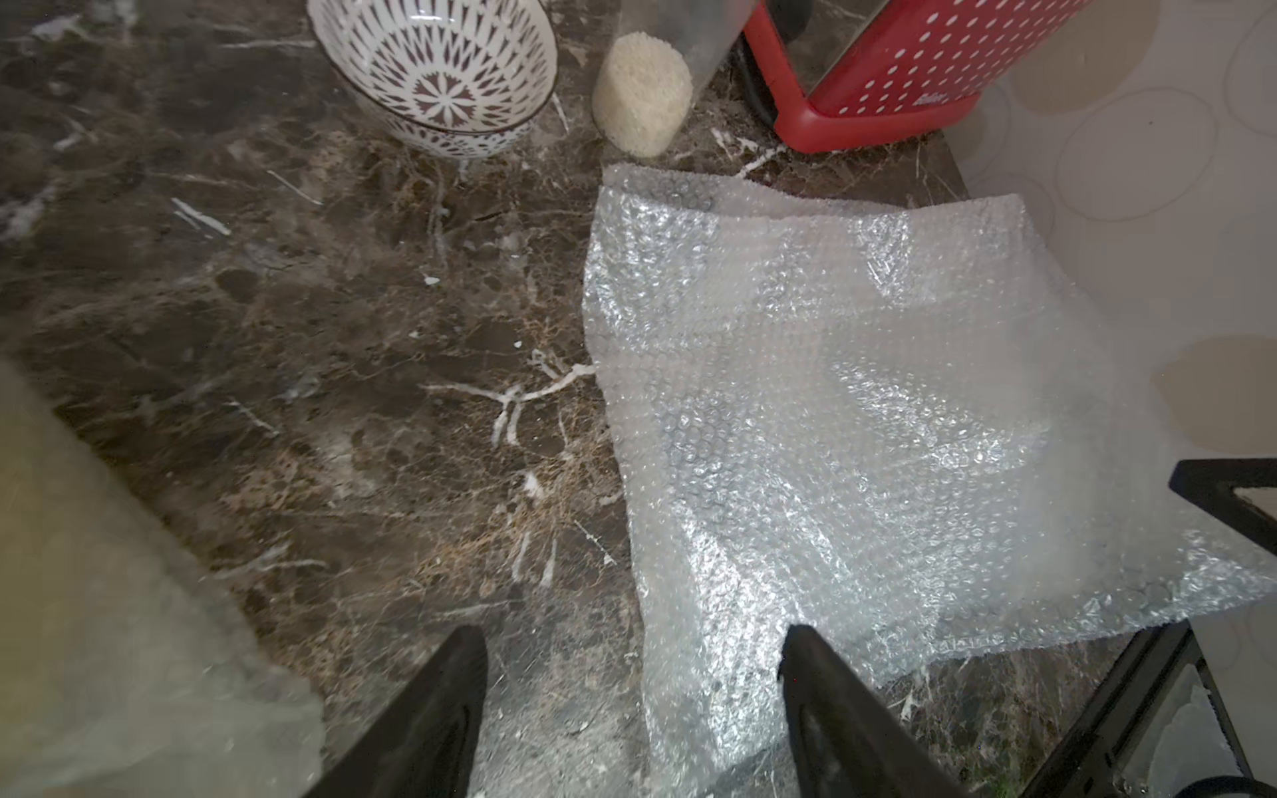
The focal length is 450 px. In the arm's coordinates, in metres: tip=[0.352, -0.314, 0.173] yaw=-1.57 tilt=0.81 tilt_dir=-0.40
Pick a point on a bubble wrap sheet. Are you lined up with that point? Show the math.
Bubble wrap sheet: pixel (898, 453)
Spot straight below the gripper: (520, 576)
Error right in the picture: about 0.280 m
Error up in the picture: about 0.074 m
Picture right, in the arm's axes = (cos(yaw), sin(yaw)) = (cos(-1.57), sin(-1.57)) = (0.001, -1.000)
Picture up, in the arm's axes = (-sin(yaw), cos(yaw)) = (1.000, 0.001)
Move = error right * picture right + error up * picture up = 0.280 * (0.001, -1.000) + 0.074 * (1.000, 0.001) = (0.074, -0.280) m
Target = tip + move = (0.352, -0.314) + (0.074, -0.280) = (0.426, -0.594) m
Length of the move = sqrt(0.074^2 + (-0.280)^2) = 0.290 m
Lined up (within 0.02 m)? 0.290 >= 0.02, so no
